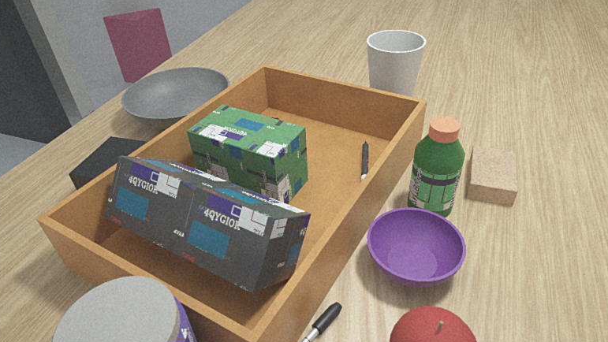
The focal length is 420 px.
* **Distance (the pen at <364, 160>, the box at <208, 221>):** 0.247 meters
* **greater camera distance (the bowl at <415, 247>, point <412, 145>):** point <412, 145>
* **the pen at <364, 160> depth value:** 0.554 meters
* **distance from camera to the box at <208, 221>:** 0.381 meters
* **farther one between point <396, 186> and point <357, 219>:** point <396, 186>
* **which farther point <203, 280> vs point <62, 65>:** point <62, 65>
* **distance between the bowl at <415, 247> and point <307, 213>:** 0.126 meters
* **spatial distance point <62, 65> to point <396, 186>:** 2.265 meters
